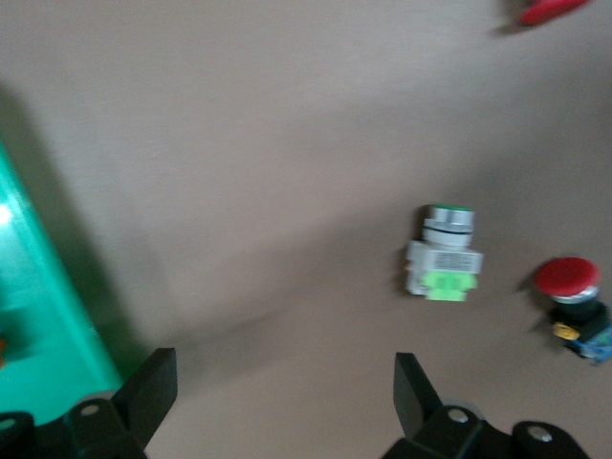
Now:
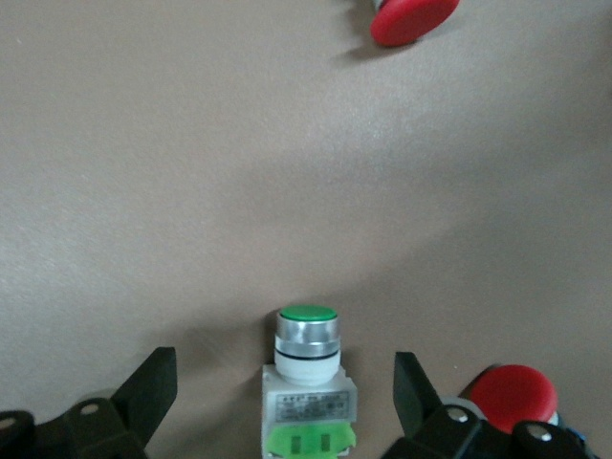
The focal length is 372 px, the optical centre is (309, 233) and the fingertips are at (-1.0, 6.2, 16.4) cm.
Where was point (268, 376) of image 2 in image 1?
[419, 244]
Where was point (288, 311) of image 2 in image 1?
[435, 204]
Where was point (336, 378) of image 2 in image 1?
[467, 247]
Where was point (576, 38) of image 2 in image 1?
out of view
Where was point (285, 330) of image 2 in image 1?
[436, 214]
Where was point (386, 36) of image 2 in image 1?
[532, 20]
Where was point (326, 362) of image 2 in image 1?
[462, 236]
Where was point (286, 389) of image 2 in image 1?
[436, 249]
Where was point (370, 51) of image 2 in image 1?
[513, 27]
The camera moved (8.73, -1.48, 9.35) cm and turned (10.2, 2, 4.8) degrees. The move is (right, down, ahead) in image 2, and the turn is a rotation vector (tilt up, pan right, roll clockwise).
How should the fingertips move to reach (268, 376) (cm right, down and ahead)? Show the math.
Same point in image 1: (419, 244)
Lens distortion: small
Without the rotation = (419, 244) rotated by (-10.2, -2, -4.8) degrees = (410, 302)
Disparity in x = 410 - 268 = 142 px
Pixels from centre = 410 - 309 = 101 px
Depth = (focal length * move right - pixels from centre * move ahead) / disparity = (372 * 8.73 - 101 * 9.35) / 142 = (3247.56 - 944.35) / 142 = 2303.21 / 142 = 16.2 cm
Right of the camera = (x - centre x) * depth / focal length = (268 - 309) * 16.2 / 372 = -1.8 cm
Down from the camera = (y - centre y) * depth / focal length = (376 - 233) * 16.2 / 372 = 6.2 cm
From the fingertips = (right, down, depth) - fingertips = (-1.8, 6.2, 16.2) - (-1.0, 6.2, 16.4) = (-0.8, 0.0, -0.2) cm
Between the fingers? yes
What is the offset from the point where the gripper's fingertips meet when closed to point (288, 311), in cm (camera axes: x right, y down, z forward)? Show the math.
Same point in image 1: (435, 204)
Lens distortion: small
Without the rotation = (435, 204) rotated by (-10.2, -2, -4.8) degrees = (421, 260)
Disparity in x = 421 - 288 = 133 px
Pixels from centre = 421 - 309 = 112 px
Depth = (focal length * move right - pixels from centre * move ahead) / disparity = (372 * 8.73 - 112 * 9.35) / 133 = (3247.56 - 1047.2) / 133 = 2200.36 / 133 = 16.5 cm
Right of the camera = (x - centre x) * depth / focal length = (288 - 309) * 16.5 / 372 = -0.9 cm
Down from the camera = (y - centre y) * depth / focal length = (311 - 233) * 16.5 / 372 = 3.5 cm
From the fingertips = (right, down, depth) - fingertips = (-0.9, 3.5, 16.5) - (-1.0, 6.2, 16.4) = (0.1, -2.7, 0.1) cm
Between the fingers? no
